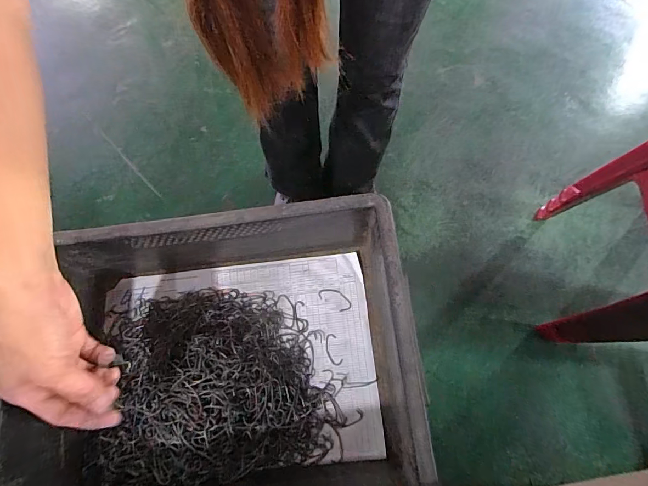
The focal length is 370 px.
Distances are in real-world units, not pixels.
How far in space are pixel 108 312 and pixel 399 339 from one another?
32.9 cm

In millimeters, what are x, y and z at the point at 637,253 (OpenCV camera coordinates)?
(747, 25, 870)

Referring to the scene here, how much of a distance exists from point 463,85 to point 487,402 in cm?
85.7

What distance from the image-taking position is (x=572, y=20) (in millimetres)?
1141

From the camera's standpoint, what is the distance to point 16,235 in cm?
23.7

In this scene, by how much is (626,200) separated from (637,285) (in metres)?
0.220

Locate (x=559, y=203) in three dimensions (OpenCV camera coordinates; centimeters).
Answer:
(54.6, -9.1, 84.7)

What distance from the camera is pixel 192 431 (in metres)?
0.338

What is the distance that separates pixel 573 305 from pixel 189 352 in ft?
2.933

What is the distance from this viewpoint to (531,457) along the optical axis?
2.588ft

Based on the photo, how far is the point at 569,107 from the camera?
103.9cm

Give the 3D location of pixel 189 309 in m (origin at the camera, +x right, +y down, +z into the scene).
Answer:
(-0.148, 0.073, 0.399)

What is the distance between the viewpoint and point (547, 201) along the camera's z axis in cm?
92.9

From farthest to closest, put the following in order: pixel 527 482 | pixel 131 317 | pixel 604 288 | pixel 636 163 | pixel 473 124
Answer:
pixel 473 124
pixel 604 288
pixel 527 482
pixel 636 163
pixel 131 317

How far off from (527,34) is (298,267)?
3.821ft

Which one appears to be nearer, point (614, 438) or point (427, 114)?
point (614, 438)

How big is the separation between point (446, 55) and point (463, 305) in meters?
0.761

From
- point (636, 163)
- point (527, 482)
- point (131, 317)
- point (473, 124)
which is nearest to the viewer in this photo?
point (131, 317)

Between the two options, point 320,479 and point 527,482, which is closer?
point 320,479

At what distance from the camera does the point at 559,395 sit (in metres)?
0.824

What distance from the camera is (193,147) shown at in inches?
39.72

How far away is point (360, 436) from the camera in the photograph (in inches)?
14.27

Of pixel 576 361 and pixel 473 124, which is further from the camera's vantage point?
pixel 473 124
